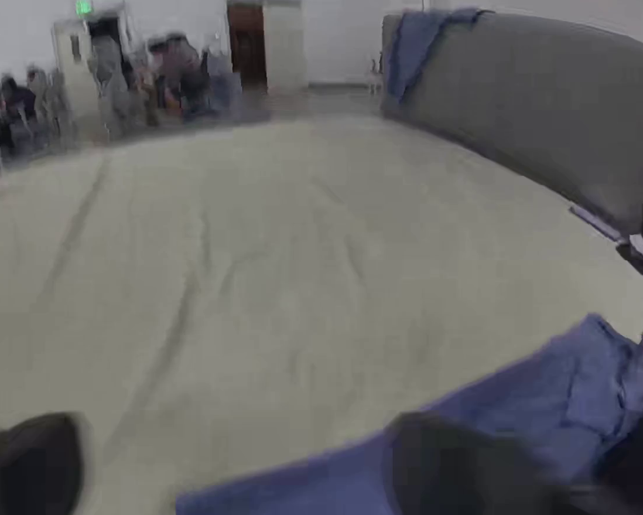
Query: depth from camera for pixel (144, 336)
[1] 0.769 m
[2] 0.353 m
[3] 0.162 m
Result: 2
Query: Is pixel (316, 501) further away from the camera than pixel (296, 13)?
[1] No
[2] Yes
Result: 1
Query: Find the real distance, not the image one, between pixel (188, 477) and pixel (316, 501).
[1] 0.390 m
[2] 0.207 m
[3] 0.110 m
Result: 3
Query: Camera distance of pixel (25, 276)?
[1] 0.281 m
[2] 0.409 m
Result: 2
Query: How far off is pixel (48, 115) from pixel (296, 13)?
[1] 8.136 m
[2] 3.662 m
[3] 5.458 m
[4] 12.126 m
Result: 3
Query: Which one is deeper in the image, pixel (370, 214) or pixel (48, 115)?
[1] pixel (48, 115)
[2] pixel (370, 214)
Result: 1
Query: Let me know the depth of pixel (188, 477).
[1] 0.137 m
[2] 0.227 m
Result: 2
